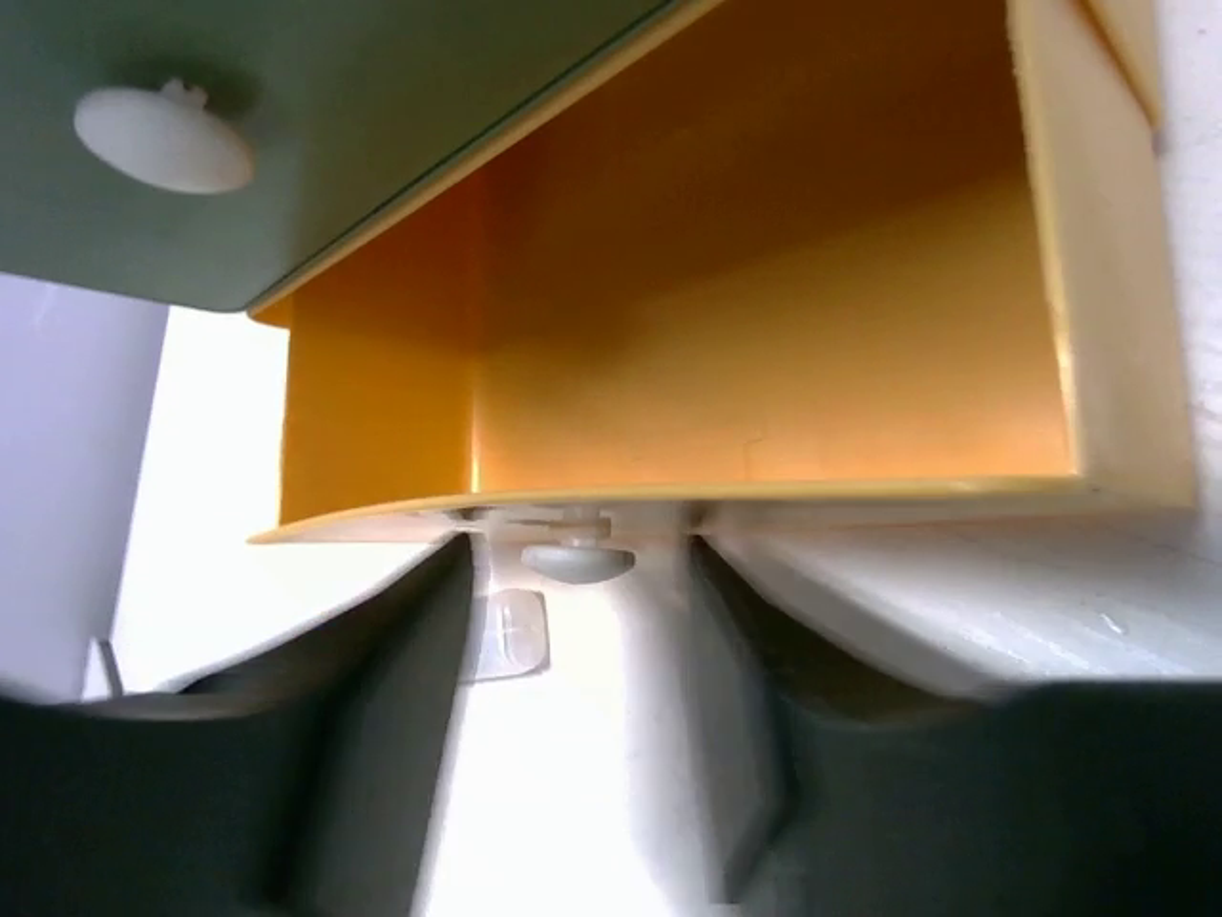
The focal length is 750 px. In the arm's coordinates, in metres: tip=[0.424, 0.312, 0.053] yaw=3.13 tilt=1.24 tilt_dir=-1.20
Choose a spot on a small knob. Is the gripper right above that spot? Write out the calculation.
Small knob: pixel (579, 558)
Where the gripper would land: (579, 552)
Offset right in the picture ≈ 0.010 m
Offset up in the picture ≈ -0.002 m
Picture right, in the arm's axes = (cos(yaw), sin(yaw)) = (cos(3.13), sin(3.13)) = (-1.000, 0.012)
Picture up, in the arm's axes = (-sin(yaw), cos(yaw)) = (-0.012, -1.000)
Move = offset right × picture right + offset up × picture up = 0.010 × (-1.000, 0.012) + (-0.002) × (-0.012, -1.000) = (-0.010, 0.002) m
Goal = tip + move = (0.424, 0.312) + (-0.010, 0.002) = (0.414, 0.314) m
Length of the move = √((-0.010)² + 0.002²) = 0.010 m
Lined up (within 0.02 m)? 0.010 < 0.02, so yes
